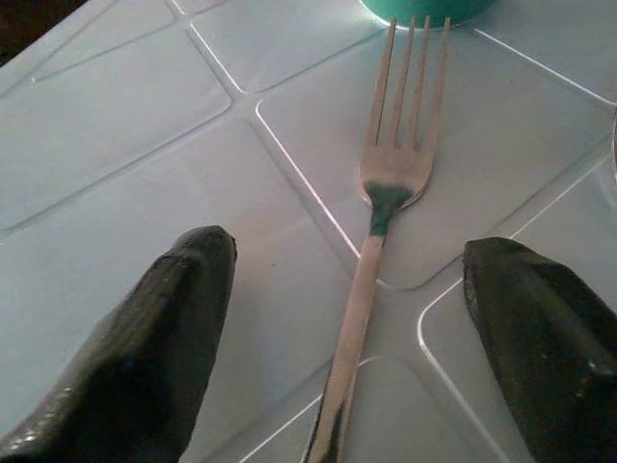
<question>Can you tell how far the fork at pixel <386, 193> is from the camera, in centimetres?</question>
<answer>I'd say 11.8 cm.</answer>
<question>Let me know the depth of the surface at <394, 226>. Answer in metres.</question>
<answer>It's about 0.116 m away.</answer>
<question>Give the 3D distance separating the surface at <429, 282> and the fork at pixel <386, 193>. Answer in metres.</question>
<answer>Somewhere around 0.029 m.</answer>
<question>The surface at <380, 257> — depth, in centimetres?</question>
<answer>Maybe 10.9 cm.</answer>
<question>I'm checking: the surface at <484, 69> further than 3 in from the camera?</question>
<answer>yes</answer>
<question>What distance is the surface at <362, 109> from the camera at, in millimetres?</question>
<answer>Roughly 140 mm from the viewpoint.</answer>
